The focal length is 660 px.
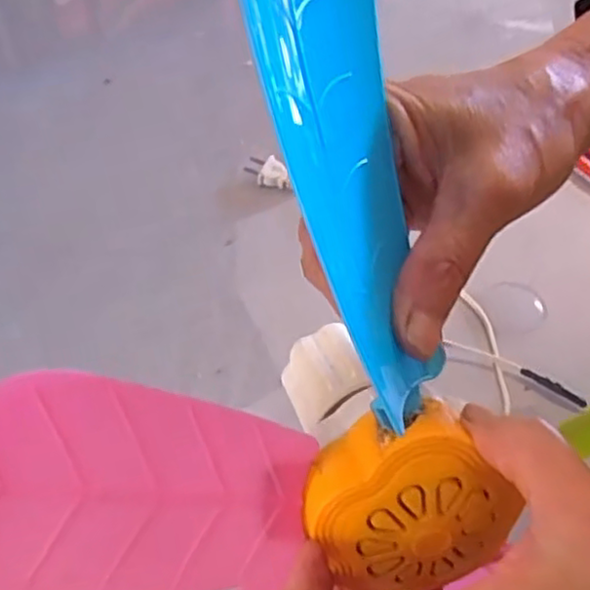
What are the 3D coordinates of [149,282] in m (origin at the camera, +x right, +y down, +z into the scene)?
(-0.116, -0.009, 0.518)

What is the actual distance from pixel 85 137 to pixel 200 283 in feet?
0.707

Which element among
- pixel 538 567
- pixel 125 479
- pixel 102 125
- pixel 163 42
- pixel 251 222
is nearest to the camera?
pixel 538 567

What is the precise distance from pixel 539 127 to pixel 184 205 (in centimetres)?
39.4

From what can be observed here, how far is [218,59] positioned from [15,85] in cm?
21.0

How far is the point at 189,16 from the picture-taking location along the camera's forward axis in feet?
2.512

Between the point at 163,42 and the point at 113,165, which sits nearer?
the point at 113,165

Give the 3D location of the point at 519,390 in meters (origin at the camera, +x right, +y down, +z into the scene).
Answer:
(0.151, 0.067, 0.466)

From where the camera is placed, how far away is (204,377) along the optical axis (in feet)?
1.531

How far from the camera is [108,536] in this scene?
0.199 metres

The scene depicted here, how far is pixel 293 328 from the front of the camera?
0.496 meters

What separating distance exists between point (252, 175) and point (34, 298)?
213mm

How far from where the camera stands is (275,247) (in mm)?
542

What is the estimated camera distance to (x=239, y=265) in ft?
1.742

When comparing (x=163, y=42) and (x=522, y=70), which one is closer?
(x=522, y=70)

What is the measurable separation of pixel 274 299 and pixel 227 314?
0.038m

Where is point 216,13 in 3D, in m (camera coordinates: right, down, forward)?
(-0.092, -0.312, 0.762)

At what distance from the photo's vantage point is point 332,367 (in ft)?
0.901

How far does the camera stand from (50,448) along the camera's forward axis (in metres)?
0.194

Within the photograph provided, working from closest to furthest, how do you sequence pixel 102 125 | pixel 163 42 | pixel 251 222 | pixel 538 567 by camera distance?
pixel 538 567 < pixel 251 222 < pixel 102 125 < pixel 163 42

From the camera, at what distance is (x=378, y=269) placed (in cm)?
20.4

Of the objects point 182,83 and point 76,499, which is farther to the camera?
point 182,83

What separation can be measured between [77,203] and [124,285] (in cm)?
10.3
